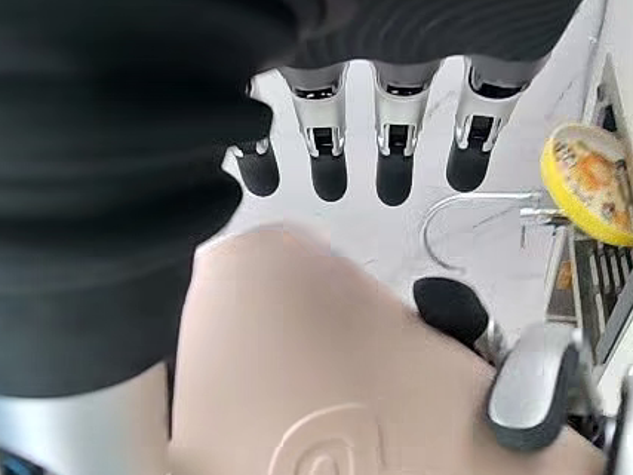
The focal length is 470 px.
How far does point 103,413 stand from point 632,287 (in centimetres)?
58.1

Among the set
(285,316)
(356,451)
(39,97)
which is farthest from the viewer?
(285,316)

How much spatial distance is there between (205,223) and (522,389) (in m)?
0.08

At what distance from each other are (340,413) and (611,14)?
80.2 cm

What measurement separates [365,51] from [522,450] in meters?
0.09

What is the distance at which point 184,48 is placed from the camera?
0.167 ft

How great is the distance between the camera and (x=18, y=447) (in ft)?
0.21

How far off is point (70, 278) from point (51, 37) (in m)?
0.02

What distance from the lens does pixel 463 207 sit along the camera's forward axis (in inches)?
43.65

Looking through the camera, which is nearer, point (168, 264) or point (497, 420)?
point (168, 264)

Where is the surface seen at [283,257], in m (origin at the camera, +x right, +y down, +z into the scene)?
(-0.009, 0.006, 0.131)

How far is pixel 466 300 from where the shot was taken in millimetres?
128

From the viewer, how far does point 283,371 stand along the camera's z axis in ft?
0.35

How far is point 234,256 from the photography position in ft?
0.43

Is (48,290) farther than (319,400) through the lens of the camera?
No

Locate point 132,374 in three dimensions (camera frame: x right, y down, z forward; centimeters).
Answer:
(-2.5, 1.9, 6.5)

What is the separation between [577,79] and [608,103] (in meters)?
0.16

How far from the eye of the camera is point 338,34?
0.08 meters

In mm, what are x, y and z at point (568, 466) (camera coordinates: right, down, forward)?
(54, 50, 96)

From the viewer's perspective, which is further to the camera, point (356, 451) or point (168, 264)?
point (356, 451)

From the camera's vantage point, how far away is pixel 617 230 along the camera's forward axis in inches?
21.23

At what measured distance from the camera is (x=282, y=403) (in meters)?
0.10

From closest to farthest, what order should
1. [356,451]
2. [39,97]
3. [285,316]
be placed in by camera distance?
[39,97] < [356,451] < [285,316]
